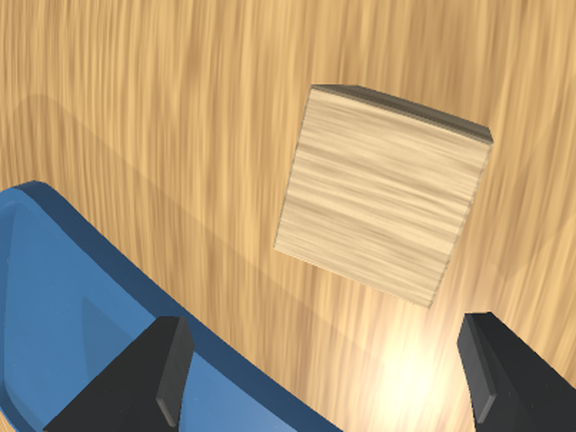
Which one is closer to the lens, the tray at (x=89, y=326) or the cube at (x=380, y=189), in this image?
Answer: The cube.
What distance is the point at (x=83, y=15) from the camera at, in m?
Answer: Maybe 0.162 m.
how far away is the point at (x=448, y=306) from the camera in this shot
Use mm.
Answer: 134 mm, roughly.
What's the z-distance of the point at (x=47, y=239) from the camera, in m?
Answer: Maybe 0.204 m.
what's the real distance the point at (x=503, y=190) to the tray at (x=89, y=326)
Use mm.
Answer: Looks like 200 mm.
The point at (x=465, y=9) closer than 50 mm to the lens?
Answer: No
